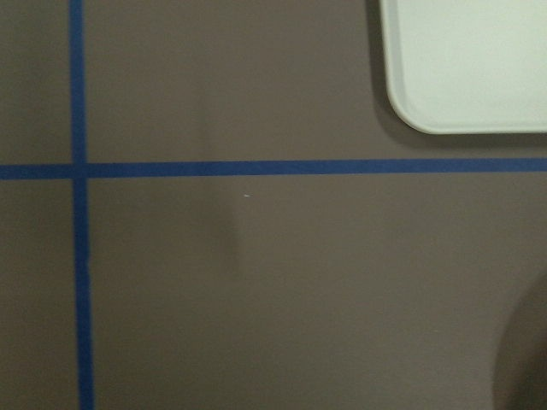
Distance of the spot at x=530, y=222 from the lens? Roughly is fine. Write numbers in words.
Two hundred ninety-one millimetres

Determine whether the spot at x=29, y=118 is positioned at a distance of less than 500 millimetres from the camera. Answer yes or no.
Yes

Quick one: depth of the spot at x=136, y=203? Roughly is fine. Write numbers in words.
Two hundred seventy-four millimetres

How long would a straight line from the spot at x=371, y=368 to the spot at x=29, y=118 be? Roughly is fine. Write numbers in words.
Two hundred ninety-three millimetres

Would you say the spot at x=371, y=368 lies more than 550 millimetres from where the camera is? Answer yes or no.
No

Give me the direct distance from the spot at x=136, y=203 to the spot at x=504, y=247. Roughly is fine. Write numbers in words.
Two hundred sixty-four millimetres

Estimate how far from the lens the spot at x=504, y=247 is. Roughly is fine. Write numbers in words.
Two hundred eighty-seven millimetres

